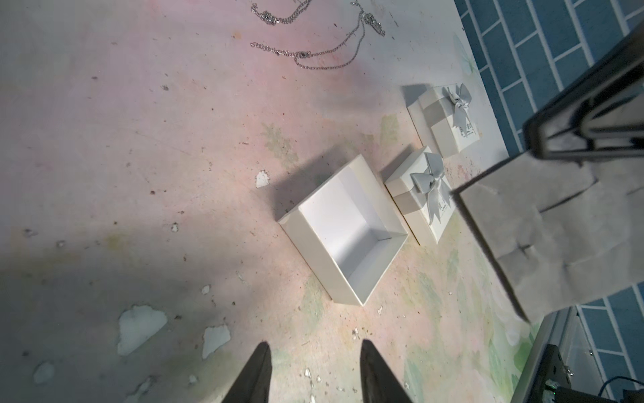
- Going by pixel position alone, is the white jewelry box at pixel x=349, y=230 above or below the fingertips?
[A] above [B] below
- A
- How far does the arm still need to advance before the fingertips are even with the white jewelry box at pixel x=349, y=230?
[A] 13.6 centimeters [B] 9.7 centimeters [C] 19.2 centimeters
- B
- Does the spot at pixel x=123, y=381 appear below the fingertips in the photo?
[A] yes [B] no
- A
